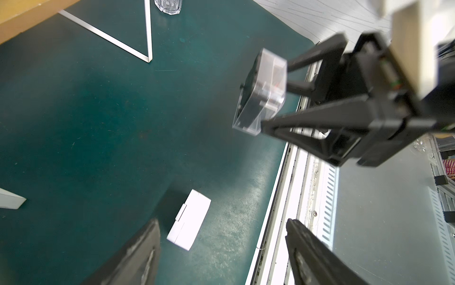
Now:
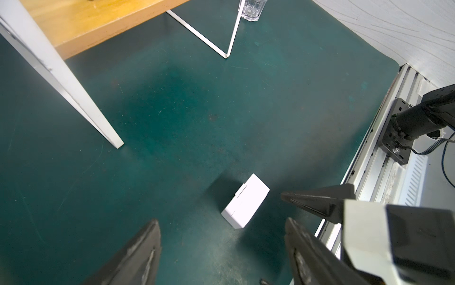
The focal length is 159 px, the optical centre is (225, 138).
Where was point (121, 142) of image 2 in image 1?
[22, 199]
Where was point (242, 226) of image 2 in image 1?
[188, 247]
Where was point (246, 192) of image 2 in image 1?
[187, 212]
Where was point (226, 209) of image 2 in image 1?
[168, 238]
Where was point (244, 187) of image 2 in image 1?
[184, 207]
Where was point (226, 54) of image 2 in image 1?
[148, 57]
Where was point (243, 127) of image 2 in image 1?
[181, 136]
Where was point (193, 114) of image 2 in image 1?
[118, 136]
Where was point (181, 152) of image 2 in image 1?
[112, 185]
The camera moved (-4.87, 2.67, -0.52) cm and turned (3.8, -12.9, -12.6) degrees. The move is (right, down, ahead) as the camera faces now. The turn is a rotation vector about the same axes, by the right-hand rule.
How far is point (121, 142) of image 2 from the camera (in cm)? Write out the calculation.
Match in image 1: (22, 199)
Lens distortion: small
With the camera's turn undone = (22, 199) rotated by (-3.8, 12.9, 12.6) degrees = (87, 163)
Parallax in x = 87 - 121 = -34 px
Pixels from centre = 87 - 225 = -138 px
Depth = (focal length · move right - pixels from centre · move ahead) / parallax = (159 · (-4.87) - (-138) · (-0.52)) / (-34) = (-774.33 - 71.76) / (-34) = -846.09 / (-34) = 24.9 cm
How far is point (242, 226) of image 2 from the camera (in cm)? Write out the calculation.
Match in image 1: (188, 247)
Lens distortion: small, but non-square pixels can throw off triangulation
Depth ≈ 19.1 cm
